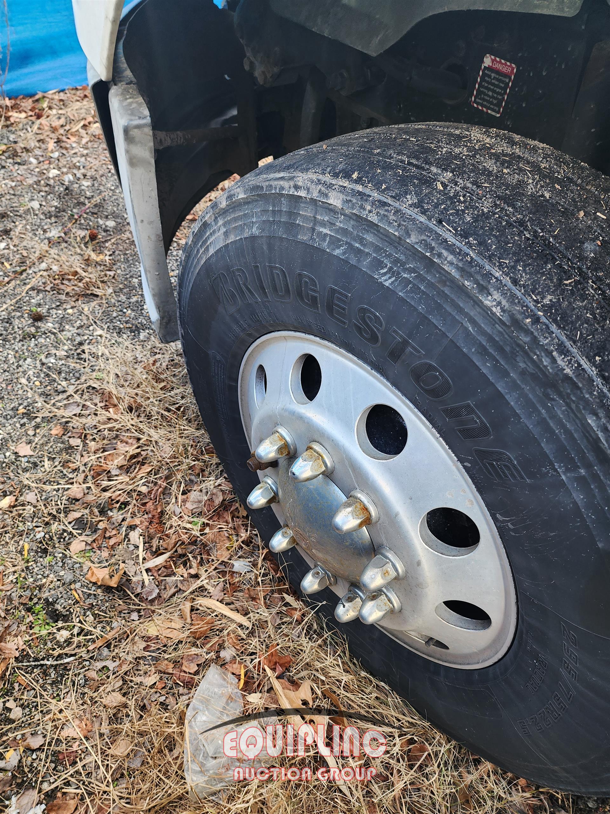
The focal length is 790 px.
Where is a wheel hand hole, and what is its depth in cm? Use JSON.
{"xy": [385, 430], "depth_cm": 105.5}
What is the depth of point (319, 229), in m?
0.987
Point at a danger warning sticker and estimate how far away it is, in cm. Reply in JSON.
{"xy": [493, 85], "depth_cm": 122.6}
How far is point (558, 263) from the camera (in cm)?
89.1
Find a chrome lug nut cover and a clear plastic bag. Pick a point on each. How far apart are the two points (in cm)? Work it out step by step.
Chrome lug nut cover: at (355, 513), depth ~ 107.3 cm
Clear plastic bag: at (211, 744), depth ~ 129.2 cm
Difference across the image ~ 46.7 cm
Depth difference = 129.2 - 107.3 = 21.9 cm
Total distance = sqrt(difference across the image**2 + depth difference**2) = sqrt(46.7**2 + 21.9**2) = 51.6 cm
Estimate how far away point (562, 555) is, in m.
0.893
